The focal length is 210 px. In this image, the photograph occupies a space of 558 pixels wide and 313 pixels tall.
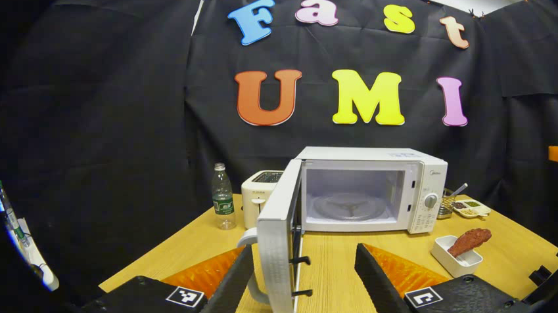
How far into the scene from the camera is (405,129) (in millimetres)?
807

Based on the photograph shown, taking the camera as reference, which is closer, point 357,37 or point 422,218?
point 422,218

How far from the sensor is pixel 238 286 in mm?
106

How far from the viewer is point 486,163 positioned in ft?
2.287

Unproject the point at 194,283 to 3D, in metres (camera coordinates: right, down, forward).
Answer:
(-0.049, 0.077, 0.088)

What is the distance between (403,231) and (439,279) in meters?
0.521

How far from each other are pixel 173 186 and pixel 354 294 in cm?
86.1

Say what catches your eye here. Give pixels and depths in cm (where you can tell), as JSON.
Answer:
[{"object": "microwave door", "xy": [279, 245]}, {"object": "white tray", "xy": [466, 268], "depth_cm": 22.0}]

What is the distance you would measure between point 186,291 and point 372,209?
597 millimetres

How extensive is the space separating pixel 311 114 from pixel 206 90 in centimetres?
50.9

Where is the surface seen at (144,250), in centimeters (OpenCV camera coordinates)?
(-61.9, 46.3, 70.3)

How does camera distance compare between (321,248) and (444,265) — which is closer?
(444,265)

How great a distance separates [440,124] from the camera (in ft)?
2.475

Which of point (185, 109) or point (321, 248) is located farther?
point (185, 109)

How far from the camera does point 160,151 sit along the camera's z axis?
81.3cm

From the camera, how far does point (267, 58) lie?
90.4cm

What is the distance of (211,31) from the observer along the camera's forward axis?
0.891 meters

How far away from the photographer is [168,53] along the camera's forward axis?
2.535 ft
